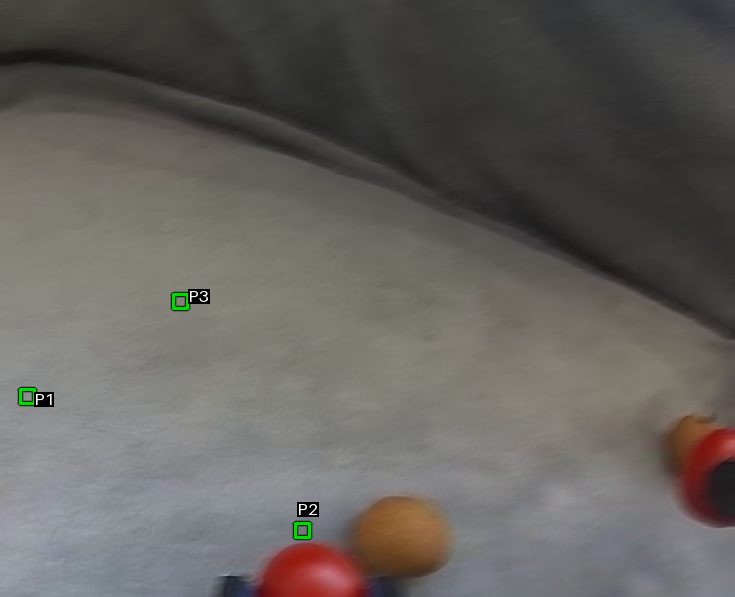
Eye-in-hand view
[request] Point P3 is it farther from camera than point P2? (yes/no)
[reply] Yes
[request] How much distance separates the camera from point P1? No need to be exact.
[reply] 6 inches
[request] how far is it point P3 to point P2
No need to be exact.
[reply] 3 inches
